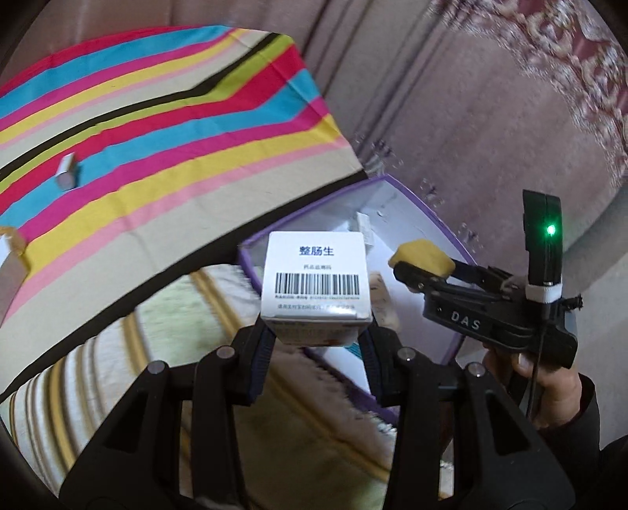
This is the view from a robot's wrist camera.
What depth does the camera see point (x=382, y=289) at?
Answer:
about 32cm
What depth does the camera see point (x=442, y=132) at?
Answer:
about 78cm
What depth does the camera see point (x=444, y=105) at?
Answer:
about 71cm
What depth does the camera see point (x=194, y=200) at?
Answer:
about 23cm
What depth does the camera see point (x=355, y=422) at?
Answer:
about 13cm
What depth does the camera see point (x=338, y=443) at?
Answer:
about 10cm
